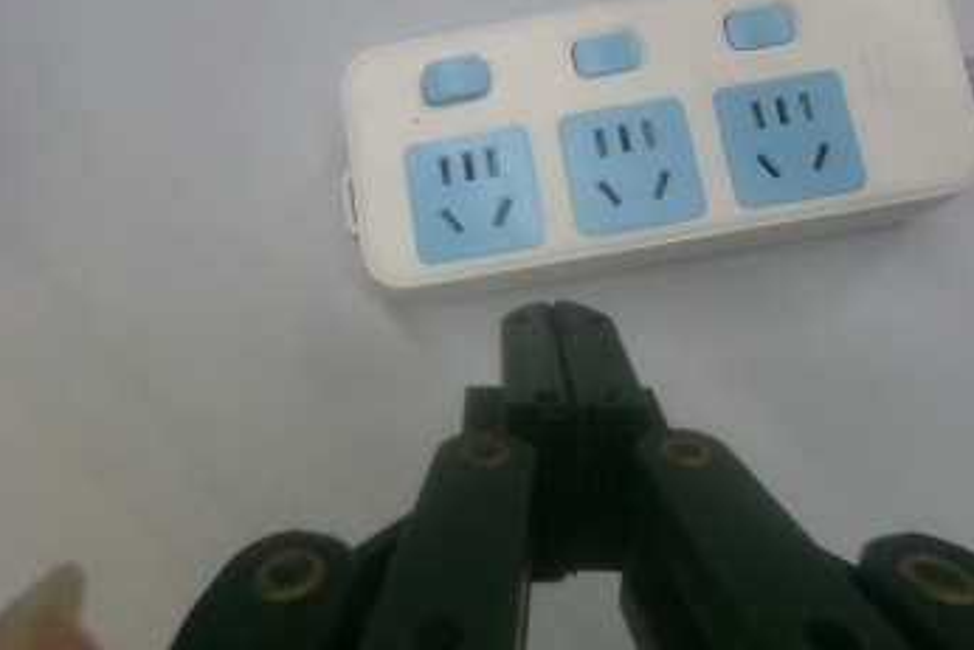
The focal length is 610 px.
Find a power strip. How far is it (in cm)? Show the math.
Position in the image: (662, 130)
Edge pixels: (348, 179), (965, 75)
Span in pixels = √((965 - 348)² + (179 - 75)²) = 626 px
Actual span ≈ 16.6 cm
Depth = focal length × actual span / span in pixels = 610 × 16.6 / 626 = 16.2 cm
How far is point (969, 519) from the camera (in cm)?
17.4
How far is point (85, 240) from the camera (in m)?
0.201
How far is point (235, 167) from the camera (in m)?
0.201
